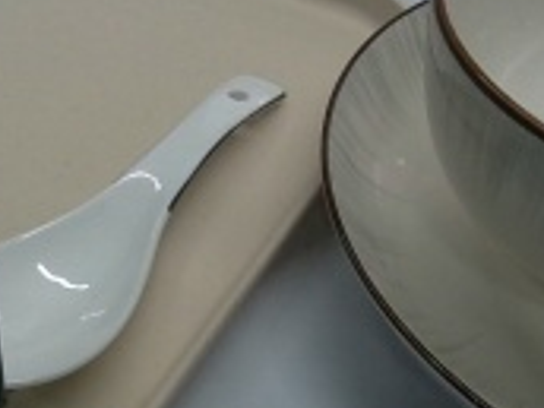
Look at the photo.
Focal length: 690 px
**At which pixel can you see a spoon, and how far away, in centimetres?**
105,241, 17.6 cm

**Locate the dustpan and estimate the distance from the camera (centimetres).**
I can't find the dustpan in this picture.

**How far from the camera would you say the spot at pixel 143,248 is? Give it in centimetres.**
17.5 cm

